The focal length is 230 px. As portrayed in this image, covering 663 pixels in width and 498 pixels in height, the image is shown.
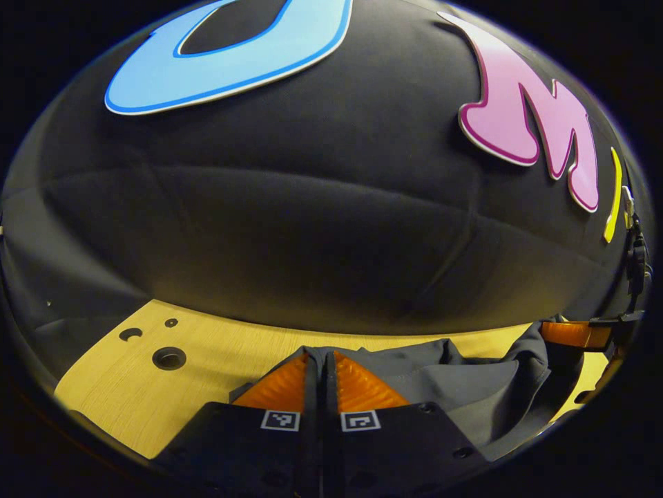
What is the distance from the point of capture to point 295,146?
0.156 metres

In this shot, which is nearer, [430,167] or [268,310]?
[430,167]

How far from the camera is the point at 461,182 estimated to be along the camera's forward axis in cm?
16.8

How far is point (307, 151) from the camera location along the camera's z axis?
158mm

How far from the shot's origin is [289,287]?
241mm

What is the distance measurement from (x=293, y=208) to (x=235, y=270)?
0.359ft

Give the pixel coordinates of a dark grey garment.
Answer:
[468, 387]

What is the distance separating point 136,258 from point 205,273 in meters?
0.129

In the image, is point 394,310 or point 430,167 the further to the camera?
point 394,310

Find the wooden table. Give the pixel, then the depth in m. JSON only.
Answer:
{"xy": [213, 360], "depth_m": 0.221}

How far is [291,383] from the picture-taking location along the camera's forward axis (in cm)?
8.9

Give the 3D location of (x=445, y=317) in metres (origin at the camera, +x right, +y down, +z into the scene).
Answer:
(0.167, 0.113, 0.279)

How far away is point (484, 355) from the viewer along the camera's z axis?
26.2 centimetres

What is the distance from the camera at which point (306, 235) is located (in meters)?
0.201

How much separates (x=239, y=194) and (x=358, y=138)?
0.114m

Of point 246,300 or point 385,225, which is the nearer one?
point 385,225

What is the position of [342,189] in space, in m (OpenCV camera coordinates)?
(0.009, -0.055, 0.176)

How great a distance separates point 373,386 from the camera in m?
0.088

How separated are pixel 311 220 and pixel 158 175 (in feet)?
0.552
